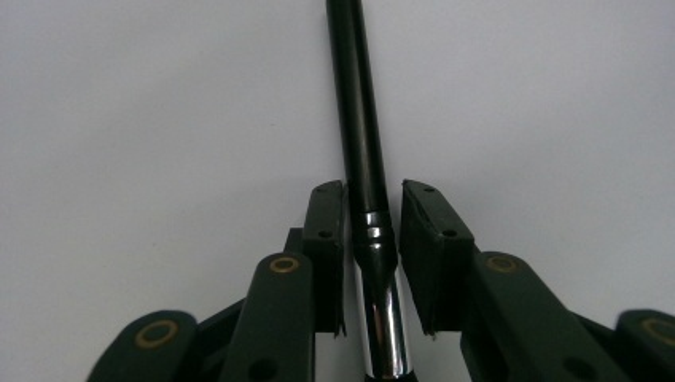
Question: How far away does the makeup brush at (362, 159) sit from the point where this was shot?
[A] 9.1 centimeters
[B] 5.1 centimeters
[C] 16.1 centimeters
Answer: A

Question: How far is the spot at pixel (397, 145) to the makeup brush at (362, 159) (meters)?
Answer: 0.026 meters.

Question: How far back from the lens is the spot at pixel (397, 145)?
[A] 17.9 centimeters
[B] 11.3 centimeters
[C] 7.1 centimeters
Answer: B

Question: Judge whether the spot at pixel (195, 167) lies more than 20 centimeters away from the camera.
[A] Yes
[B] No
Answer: B

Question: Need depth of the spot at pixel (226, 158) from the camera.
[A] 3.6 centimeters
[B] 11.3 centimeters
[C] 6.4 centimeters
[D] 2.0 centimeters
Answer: B

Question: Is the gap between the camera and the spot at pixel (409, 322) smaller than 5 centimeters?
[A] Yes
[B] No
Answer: B

